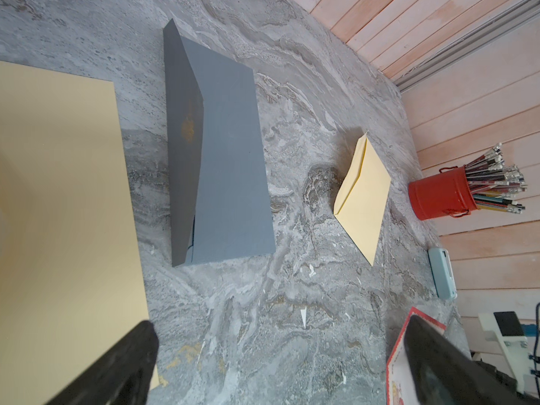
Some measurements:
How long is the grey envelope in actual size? 21.7 cm.
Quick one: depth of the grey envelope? 24.0 cm.
